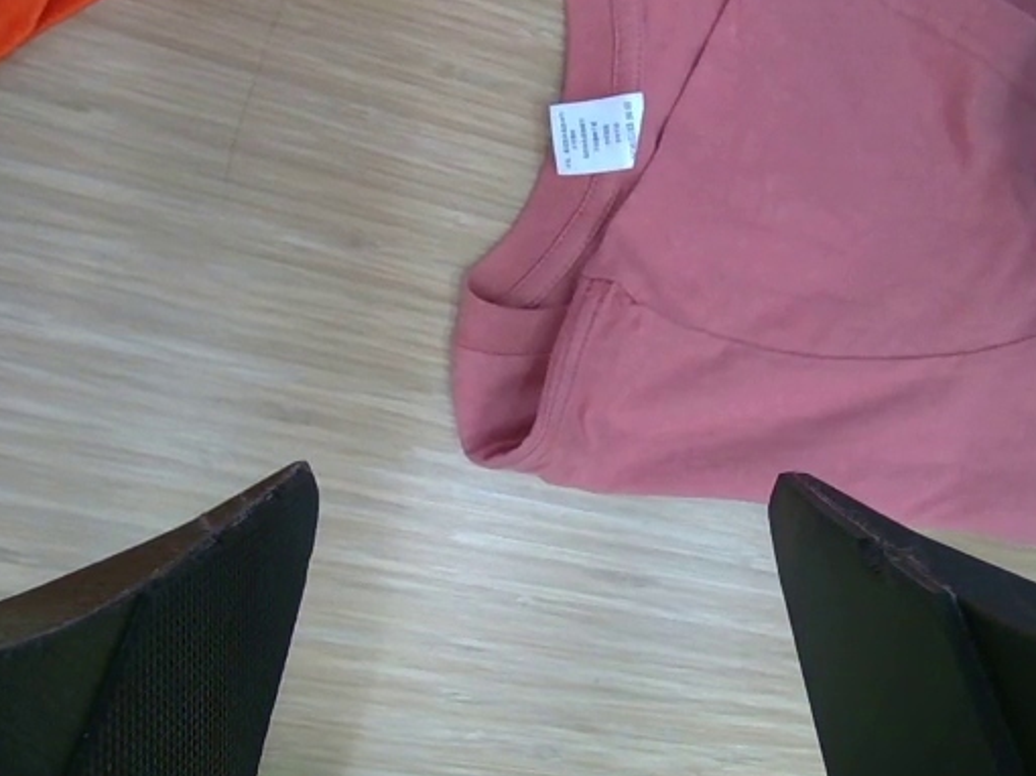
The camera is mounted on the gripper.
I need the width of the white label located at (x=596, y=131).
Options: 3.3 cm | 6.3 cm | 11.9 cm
3.3 cm
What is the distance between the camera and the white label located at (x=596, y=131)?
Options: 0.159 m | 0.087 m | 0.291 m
0.291 m
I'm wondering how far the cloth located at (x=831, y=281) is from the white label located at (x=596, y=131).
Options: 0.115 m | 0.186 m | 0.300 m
0.115 m
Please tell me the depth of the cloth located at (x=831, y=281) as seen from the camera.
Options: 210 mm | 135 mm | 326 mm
326 mm
